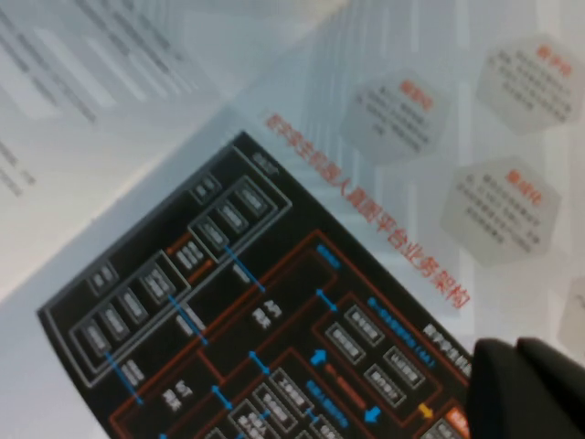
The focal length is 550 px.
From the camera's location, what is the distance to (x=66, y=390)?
0.578 feet

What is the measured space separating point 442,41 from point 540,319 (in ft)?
0.312

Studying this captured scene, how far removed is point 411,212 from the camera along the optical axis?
17.6cm

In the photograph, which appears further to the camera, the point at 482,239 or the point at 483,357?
the point at 482,239

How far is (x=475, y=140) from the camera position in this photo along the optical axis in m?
0.179

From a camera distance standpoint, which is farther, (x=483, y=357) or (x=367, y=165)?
(x=367, y=165)

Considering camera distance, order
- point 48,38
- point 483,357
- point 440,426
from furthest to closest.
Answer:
1. point 48,38
2. point 440,426
3. point 483,357

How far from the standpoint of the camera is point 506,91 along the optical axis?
7.14 inches

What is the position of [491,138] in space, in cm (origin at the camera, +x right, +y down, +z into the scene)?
(6.4, -3.0, 17.9)

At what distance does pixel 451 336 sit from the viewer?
0.163m

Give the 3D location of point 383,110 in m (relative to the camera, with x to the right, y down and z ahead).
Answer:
(0.031, -0.040, 0.184)

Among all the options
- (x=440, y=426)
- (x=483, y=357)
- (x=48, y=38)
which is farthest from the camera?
(x=48, y=38)

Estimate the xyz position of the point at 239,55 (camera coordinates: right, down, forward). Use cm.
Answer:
(-1.8, -6.2, 19.5)

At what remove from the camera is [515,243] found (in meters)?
0.171

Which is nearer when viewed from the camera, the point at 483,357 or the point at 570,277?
the point at 483,357

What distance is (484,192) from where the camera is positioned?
0.175 meters

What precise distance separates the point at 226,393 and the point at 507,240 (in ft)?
0.321

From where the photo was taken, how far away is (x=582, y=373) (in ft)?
0.323

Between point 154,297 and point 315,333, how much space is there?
0.053m

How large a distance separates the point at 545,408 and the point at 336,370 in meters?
0.082

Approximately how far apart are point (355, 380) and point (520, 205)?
7.4 centimetres

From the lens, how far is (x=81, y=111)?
19.7 centimetres
